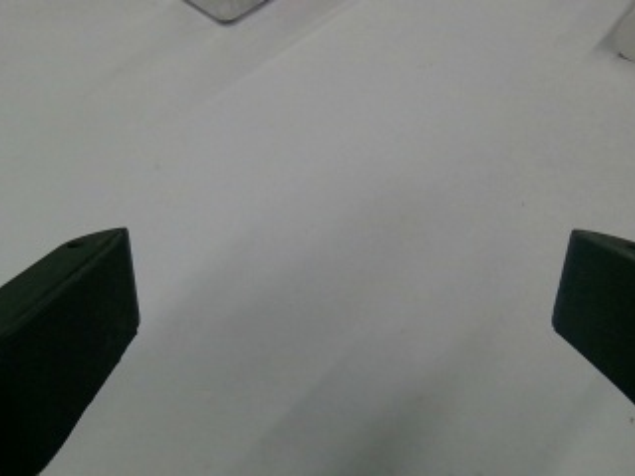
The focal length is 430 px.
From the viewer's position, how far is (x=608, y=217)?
164 mm

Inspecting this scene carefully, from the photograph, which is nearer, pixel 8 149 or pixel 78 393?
pixel 78 393

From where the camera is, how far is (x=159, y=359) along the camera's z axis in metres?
0.15

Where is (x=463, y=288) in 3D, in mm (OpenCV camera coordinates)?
(53, 18, 155)

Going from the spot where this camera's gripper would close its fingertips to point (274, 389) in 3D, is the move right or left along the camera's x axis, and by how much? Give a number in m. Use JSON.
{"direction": "left", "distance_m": 0.023}

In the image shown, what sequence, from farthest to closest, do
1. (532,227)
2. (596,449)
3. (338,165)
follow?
(338,165) > (532,227) > (596,449)

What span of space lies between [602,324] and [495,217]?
0.304 feet

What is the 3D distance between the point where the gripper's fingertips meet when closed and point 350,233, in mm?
60

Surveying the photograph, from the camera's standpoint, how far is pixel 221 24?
25.1cm

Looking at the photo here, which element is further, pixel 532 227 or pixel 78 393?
pixel 532 227

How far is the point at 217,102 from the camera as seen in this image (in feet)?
0.71

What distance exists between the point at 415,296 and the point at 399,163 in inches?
2.46

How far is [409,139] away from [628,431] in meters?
0.13

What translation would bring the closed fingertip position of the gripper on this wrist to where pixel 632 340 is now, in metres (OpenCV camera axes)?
(0.046, 0.012, -0.037)

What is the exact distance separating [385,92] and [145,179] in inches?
4.80

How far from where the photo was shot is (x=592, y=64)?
8.18 inches

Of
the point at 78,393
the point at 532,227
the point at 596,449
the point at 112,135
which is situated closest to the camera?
the point at 78,393

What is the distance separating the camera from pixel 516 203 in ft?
0.56

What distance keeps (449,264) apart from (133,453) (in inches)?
4.94

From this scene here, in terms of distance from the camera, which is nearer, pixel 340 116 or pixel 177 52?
pixel 340 116

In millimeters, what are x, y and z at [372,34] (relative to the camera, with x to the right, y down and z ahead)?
(30, -112, 235)

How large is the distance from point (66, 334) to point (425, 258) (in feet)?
0.41

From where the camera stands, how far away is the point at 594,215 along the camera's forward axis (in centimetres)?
16.5

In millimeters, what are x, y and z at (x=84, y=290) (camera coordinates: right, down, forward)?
(-40, 9, 73)

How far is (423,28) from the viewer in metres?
0.23

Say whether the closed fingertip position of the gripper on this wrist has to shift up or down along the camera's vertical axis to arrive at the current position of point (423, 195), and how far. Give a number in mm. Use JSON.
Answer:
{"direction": "up", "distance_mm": 24}

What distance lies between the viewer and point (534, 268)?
0.16 meters
